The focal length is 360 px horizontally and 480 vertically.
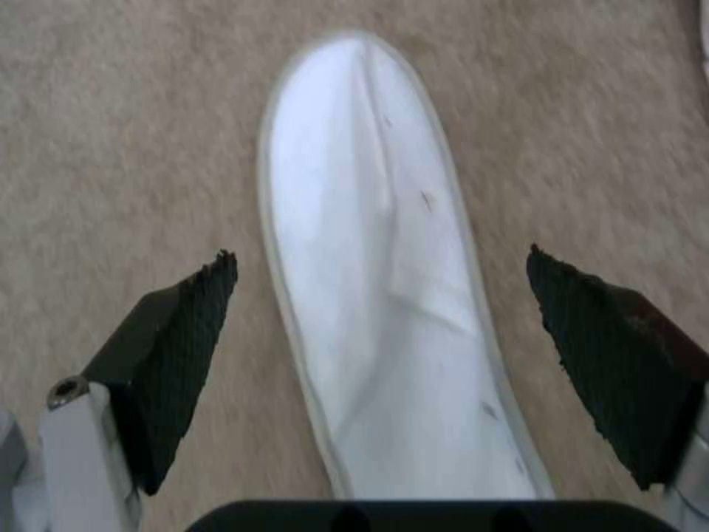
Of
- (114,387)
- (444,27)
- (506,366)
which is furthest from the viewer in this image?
(444,27)

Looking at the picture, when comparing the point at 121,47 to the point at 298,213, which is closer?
the point at 298,213

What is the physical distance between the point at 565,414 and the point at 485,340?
2.16 inches

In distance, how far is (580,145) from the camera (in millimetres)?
229

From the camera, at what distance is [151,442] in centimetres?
7.6

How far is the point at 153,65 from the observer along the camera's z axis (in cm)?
27.7

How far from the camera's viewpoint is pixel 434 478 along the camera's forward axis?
0.168m

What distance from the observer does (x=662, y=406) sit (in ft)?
0.250

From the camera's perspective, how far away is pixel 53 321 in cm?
21.9

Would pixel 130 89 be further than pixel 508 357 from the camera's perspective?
Yes

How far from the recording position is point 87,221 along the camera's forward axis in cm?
23.9

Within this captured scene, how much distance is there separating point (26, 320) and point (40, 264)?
0.028 m

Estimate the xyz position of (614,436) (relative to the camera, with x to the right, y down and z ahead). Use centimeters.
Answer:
(6.4, 3.2, 8.9)

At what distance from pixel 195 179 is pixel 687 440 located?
0.256 m

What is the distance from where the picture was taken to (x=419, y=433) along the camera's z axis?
173mm

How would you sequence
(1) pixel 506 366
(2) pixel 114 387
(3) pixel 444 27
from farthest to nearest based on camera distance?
1. (3) pixel 444 27
2. (1) pixel 506 366
3. (2) pixel 114 387

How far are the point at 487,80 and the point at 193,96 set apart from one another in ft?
0.698

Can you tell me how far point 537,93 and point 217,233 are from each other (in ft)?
0.735

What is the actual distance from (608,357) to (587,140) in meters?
0.181

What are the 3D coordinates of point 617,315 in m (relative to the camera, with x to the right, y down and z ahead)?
(0.064, 0.009, 0.087)

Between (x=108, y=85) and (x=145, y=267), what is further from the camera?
(x=108, y=85)

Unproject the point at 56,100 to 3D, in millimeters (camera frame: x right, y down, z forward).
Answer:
(-228, -95, 272)

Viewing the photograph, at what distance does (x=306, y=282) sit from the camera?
199 mm
